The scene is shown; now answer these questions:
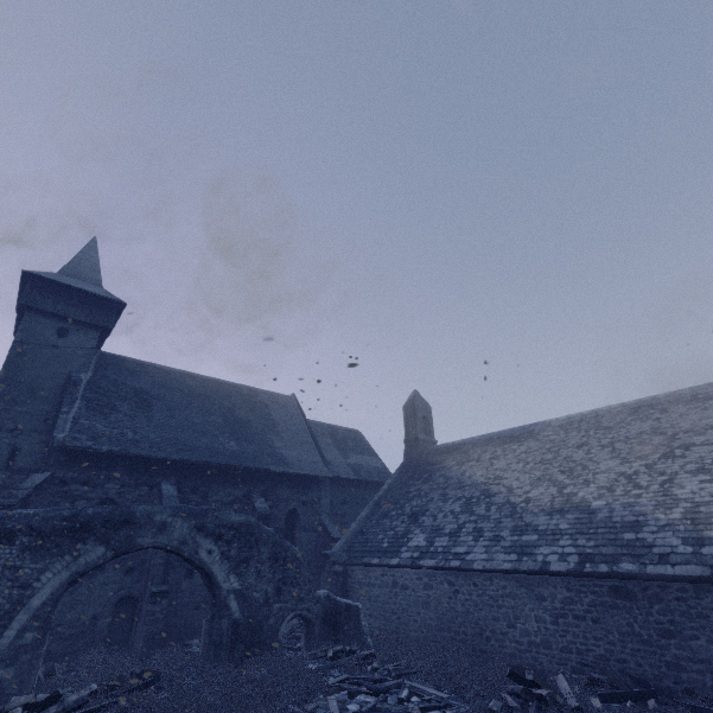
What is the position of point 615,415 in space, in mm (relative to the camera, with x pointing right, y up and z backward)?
(11216, -2658, -16686)

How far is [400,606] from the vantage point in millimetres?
15043

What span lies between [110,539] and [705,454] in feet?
60.8

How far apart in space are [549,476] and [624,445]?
2905 mm

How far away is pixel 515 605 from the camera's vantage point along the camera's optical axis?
11.9 m

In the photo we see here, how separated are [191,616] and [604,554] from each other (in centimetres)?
1539

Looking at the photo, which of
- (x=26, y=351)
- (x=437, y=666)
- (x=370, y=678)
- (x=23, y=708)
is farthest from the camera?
(x=26, y=351)

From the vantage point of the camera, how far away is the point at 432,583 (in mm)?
14291

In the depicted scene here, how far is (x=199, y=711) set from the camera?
27.1 ft

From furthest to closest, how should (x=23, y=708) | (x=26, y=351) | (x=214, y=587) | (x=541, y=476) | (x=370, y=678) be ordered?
(x=26, y=351) → (x=541, y=476) → (x=214, y=587) → (x=370, y=678) → (x=23, y=708)

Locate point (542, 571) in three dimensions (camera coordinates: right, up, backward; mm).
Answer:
(5627, -6558, -11464)

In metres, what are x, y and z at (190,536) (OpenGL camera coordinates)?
(-5.56, -6.07, -12.40)

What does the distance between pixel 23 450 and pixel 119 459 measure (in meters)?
4.04

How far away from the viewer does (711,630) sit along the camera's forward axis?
8.72 m

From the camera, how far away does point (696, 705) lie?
806cm

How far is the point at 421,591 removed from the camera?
47.7 feet

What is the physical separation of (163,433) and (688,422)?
21.5 m

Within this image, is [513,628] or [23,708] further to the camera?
[513,628]

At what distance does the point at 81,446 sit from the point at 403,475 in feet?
53.2

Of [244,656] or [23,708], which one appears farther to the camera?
[244,656]

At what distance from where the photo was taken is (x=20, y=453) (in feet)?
50.5

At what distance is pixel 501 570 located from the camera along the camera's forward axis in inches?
488

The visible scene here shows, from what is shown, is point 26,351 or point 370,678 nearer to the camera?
point 370,678
